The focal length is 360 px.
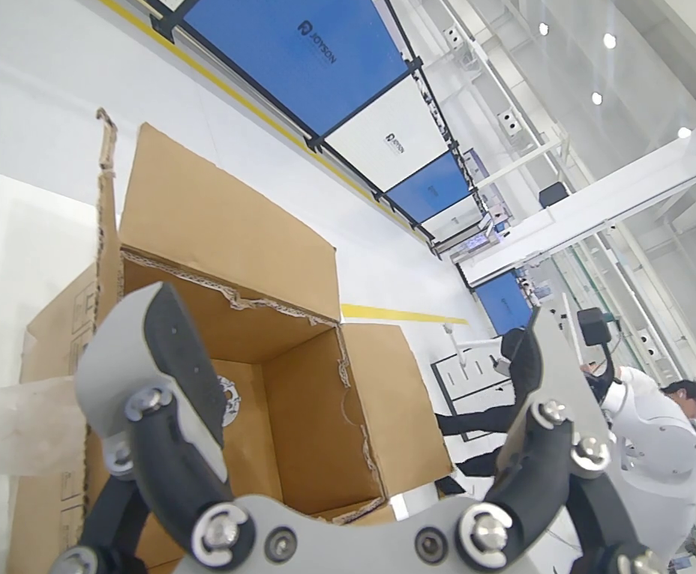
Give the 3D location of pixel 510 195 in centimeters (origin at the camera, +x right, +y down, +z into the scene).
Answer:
(296.2, -166.5, 645.1)

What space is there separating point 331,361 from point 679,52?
768.2cm

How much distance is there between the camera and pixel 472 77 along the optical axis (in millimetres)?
6050

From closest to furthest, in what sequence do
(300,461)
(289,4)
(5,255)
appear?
(5,255) → (300,461) → (289,4)

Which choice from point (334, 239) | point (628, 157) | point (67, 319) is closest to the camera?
point (67, 319)

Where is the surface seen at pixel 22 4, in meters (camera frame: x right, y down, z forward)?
(-1.197, -1.038, 1.231)

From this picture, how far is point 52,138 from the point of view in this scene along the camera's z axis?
112.9 cm

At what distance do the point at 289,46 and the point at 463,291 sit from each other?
4908mm

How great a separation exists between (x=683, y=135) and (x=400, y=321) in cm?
573.6

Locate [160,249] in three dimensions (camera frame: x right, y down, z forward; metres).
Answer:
(-0.155, -0.032, 0.297)

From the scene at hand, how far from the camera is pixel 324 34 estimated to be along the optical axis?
231.1 centimetres

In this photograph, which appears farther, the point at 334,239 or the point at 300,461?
the point at 334,239

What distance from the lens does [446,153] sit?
3.899 meters

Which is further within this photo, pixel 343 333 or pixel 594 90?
pixel 594 90

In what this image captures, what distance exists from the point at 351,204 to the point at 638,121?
5.416 m

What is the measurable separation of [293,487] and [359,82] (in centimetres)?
290.8

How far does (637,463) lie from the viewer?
44.0cm

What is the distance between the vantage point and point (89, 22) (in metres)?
1.494

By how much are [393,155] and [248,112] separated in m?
1.686

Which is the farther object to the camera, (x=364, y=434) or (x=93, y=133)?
(x=93, y=133)

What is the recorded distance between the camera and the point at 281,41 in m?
2.266

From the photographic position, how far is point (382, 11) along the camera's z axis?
233.7cm

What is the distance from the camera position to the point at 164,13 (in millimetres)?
1906
